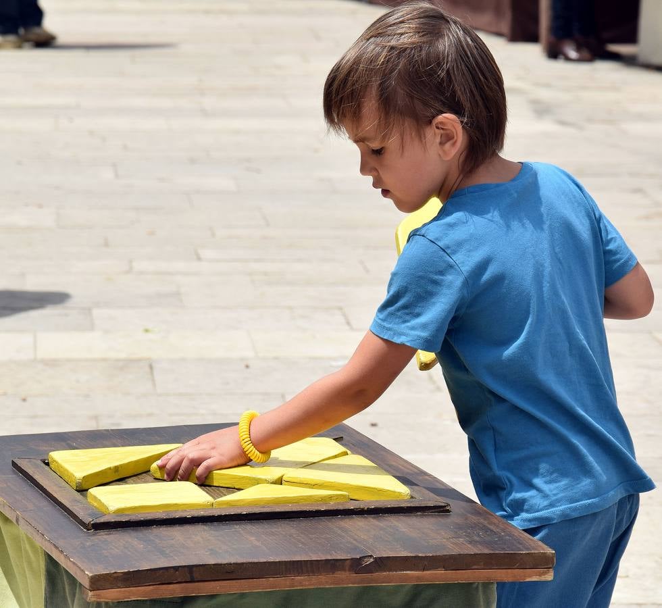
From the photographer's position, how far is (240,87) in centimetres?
2531

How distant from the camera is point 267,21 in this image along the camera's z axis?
36.7m

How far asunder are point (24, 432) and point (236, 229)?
624cm

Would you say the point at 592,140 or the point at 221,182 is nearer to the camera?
the point at 221,182

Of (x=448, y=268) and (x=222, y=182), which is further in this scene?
(x=222, y=182)

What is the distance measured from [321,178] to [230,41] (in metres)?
14.8

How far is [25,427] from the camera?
8812 millimetres

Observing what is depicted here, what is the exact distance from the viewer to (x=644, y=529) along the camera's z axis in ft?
24.5

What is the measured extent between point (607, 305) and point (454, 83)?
0.77 m

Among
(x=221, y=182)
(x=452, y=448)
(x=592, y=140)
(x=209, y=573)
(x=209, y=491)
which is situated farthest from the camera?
(x=592, y=140)

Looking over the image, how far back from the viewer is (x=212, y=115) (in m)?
22.3

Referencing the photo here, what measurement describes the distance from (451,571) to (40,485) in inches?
33.4

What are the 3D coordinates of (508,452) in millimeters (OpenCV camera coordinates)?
(293, 244, 4199)

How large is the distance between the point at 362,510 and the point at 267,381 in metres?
5.71

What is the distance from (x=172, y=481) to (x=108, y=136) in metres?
15.9

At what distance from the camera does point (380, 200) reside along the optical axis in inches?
659

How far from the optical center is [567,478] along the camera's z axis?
4137 mm

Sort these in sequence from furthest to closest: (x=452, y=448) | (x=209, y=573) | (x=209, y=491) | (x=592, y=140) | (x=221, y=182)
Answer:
(x=592, y=140) → (x=221, y=182) → (x=452, y=448) → (x=209, y=491) → (x=209, y=573)

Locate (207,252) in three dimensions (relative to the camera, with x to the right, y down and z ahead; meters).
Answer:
(-0.67, -0.28, 13.80)

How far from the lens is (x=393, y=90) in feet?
13.3

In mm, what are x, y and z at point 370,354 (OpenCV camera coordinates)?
(65, 82, 4176)

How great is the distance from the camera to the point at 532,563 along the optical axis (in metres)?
3.94

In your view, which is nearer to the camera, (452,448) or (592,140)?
(452,448)
